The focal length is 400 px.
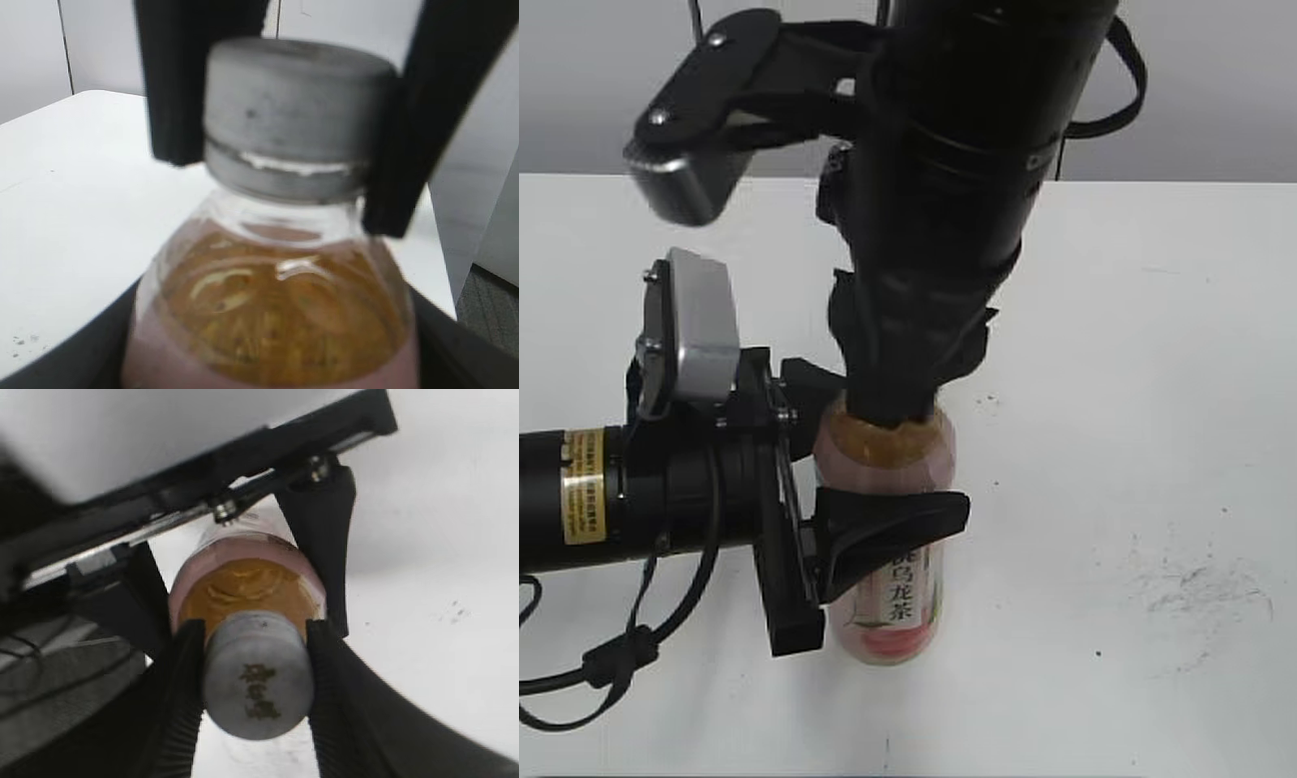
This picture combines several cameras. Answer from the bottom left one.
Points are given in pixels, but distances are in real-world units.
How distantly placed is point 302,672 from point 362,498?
231 millimetres

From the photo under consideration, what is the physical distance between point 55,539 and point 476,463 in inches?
11.72

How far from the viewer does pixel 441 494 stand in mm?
309

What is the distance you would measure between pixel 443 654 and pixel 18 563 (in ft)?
1.04

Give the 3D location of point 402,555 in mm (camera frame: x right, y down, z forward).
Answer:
(112, -10, 317)

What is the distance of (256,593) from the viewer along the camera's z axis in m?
0.14

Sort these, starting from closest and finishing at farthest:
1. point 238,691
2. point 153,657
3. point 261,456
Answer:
point 238,691, point 261,456, point 153,657

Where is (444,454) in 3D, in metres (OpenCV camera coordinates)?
(0.138, -0.086, 0.303)

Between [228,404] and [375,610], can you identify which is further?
[375,610]

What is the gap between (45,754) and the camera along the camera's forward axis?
0.201 ft

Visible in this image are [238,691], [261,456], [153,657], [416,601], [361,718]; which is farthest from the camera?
[416,601]

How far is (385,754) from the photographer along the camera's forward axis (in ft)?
0.20

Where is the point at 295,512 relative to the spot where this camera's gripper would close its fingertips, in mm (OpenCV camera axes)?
(14, -46, 25)

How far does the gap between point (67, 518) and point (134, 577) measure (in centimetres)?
3.1

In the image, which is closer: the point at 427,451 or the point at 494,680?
the point at 427,451

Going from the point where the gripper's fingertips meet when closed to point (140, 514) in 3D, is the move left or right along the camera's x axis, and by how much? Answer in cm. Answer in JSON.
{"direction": "left", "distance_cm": 3.5}

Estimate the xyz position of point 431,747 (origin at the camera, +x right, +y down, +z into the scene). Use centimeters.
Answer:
(2.6, 2.8, 6.2)

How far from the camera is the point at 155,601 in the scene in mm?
158

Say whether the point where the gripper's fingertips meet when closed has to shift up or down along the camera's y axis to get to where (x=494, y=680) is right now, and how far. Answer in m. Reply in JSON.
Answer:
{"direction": "down", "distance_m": 0.070}

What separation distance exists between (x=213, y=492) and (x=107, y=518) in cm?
3.3

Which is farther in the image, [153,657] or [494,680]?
[494,680]

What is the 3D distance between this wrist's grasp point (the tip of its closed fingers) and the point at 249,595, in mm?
22

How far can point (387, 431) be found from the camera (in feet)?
0.47

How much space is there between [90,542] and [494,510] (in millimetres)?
302

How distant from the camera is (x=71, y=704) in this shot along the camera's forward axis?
1097mm

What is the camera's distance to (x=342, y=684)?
8.4cm

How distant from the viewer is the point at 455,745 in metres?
0.06
